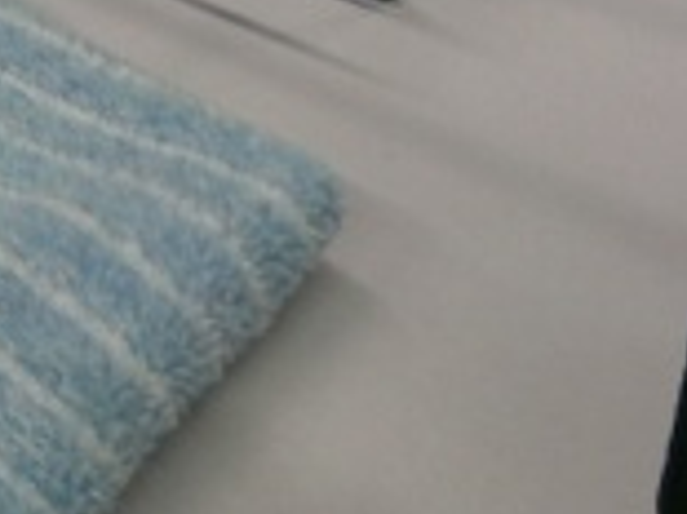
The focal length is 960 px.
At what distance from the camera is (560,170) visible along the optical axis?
0.716 ft

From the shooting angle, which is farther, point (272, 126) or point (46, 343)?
point (272, 126)

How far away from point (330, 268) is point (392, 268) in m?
0.01

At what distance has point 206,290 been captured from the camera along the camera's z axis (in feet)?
0.55

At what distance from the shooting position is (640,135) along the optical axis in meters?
0.22

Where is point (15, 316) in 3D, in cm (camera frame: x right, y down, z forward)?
(-5.8, 1.1, 16.3)

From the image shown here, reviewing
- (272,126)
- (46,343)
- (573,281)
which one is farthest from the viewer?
(272,126)

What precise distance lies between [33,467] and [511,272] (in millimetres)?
101

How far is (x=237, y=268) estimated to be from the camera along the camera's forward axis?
0.563 feet

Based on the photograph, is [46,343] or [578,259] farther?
[578,259]

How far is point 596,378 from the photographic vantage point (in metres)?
0.18

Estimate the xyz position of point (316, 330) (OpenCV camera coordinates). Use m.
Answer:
(-0.006, 0.014, 0.191)

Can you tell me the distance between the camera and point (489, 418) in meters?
0.18

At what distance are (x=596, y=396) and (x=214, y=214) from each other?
74 millimetres

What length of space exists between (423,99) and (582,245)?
52 millimetres

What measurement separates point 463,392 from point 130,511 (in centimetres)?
6.3

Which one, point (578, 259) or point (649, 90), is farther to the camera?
point (649, 90)

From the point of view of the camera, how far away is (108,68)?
0.21 meters

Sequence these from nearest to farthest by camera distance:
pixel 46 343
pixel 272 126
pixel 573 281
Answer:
pixel 46 343, pixel 573 281, pixel 272 126

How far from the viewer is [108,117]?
0.20 meters

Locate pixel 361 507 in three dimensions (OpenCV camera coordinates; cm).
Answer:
(0.2, 4.2, 16.8)

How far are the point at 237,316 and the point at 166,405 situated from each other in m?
0.02

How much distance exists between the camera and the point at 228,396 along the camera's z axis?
18.1 centimetres
